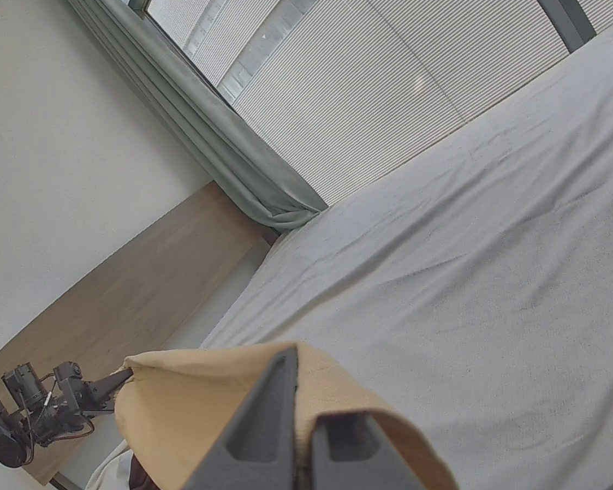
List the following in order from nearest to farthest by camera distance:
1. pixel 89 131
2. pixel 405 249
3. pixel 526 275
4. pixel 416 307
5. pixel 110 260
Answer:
pixel 526 275
pixel 416 307
pixel 405 249
pixel 110 260
pixel 89 131

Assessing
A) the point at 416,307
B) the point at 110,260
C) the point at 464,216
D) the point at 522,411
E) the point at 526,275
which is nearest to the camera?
the point at 522,411

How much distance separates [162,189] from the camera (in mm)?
1269

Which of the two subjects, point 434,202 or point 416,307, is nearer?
point 416,307

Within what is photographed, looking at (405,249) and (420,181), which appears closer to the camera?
(405,249)

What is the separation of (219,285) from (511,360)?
115.0cm

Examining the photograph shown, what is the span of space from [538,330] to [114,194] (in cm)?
142.1

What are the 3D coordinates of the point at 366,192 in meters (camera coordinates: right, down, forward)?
(0.240, -0.206, 1.100)

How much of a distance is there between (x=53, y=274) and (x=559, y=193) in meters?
1.410

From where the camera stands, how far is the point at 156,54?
109.7 centimetres

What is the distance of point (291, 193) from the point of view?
135.9cm

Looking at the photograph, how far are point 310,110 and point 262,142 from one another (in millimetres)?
280

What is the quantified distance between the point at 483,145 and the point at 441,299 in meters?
0.499

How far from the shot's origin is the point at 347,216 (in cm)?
103.9

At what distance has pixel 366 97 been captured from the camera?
106.8 cm

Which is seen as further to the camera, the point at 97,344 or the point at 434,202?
the point at 97,344

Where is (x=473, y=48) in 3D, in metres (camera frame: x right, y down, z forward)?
(0.631, -0.702, 0.796)

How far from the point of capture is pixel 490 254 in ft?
1.254

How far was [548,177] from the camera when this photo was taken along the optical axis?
0.379m

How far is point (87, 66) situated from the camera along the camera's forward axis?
1145mm

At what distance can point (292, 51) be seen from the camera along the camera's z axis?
3.457ft

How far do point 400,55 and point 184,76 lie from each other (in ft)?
3.284

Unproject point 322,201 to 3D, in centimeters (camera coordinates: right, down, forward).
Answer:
(8.3, -21.8, 142.1)
